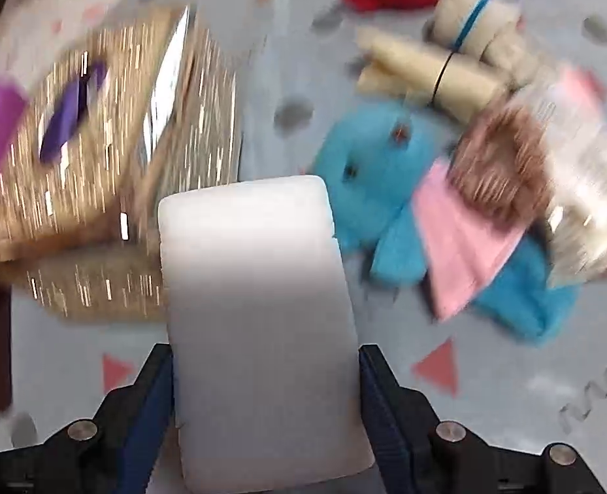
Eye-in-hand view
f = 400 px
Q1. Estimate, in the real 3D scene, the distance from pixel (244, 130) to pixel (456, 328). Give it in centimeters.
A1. 18.9 cm

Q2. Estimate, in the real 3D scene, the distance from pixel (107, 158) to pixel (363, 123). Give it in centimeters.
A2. 11.5 cm

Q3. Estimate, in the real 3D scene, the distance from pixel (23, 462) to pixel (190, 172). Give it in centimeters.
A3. 14.1 cm

